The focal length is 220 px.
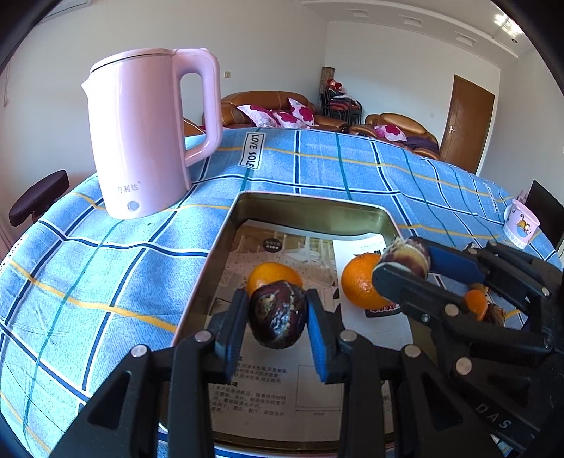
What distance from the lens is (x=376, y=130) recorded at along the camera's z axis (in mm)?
2821

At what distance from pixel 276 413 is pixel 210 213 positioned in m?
0.213

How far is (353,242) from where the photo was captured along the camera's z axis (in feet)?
0.719

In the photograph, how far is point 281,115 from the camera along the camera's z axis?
226.8 centimetres

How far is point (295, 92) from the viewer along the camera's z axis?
9.948ft

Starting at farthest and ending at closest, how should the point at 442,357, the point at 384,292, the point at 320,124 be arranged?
the point at 320,124 > the point at 384,292 > the point at 442,357

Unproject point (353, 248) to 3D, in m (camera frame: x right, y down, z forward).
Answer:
(0.080, 0.007, 0.213)

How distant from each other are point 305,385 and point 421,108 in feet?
14.551

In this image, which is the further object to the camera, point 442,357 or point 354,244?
point 354,244

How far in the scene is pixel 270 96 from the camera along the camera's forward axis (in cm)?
242.8

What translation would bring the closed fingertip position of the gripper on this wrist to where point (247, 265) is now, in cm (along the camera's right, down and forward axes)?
(-2.5, -1.3, 5.9)

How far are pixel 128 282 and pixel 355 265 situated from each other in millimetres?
185

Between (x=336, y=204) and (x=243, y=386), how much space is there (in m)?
0.174

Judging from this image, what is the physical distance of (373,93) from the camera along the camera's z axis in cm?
306.0

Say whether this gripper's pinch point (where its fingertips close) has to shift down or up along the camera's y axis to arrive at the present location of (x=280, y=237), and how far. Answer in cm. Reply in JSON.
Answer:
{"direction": "up", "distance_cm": 3.8}

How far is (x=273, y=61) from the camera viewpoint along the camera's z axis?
2.348 meters

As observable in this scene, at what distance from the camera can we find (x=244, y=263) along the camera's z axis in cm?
19.1

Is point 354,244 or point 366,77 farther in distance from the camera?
point 366,77

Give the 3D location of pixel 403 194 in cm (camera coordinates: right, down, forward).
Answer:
(21.0, -7.7, 30.5)

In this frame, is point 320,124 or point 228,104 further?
point 320,124

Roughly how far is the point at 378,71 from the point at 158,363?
4627mm

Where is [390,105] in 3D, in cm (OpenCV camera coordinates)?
(213.0, -251.4, 300.7)

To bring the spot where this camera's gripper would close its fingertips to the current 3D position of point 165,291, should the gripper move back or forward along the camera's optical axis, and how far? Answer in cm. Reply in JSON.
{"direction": "forward", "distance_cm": 2.6}

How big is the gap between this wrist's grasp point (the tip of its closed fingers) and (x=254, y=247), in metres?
0.083

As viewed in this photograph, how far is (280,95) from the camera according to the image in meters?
2.545

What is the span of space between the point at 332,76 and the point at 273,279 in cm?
473.8

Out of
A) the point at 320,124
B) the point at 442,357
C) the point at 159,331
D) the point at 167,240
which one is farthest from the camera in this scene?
the point at 320,124
